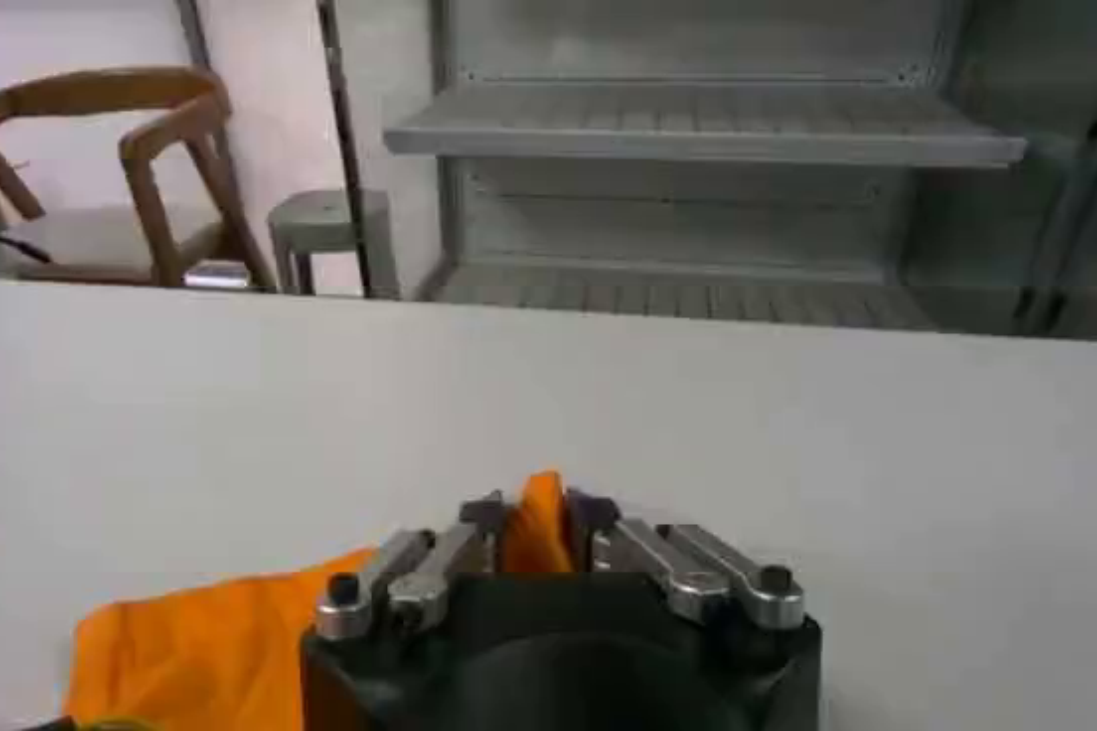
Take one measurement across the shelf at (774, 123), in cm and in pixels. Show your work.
Real size ≈ 86.7 cm
Opposite edges: (410, 115), (988, 128)
Size in pixels = √((988 − 410)² + (128 − 115)²) = 578 px
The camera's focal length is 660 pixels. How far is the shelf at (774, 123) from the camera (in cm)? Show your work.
Distance = focal length × real size ÷ size in pixels = 660 × 86.7 ÷ 578 = 99.0 cm
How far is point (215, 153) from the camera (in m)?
1.363
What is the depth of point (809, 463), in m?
0.243
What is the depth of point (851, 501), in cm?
22.6
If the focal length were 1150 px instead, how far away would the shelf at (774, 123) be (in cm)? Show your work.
Distance = focal length × real size ÷ size in pixels = 1150 × 86.7 ÷ 578 = 172.5 cm
